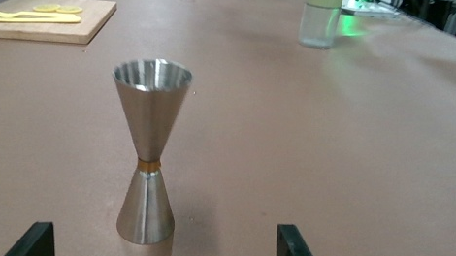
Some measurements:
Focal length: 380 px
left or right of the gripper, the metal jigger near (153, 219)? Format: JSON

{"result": "left"}

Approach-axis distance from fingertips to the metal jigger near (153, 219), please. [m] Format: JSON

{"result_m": 0.087}

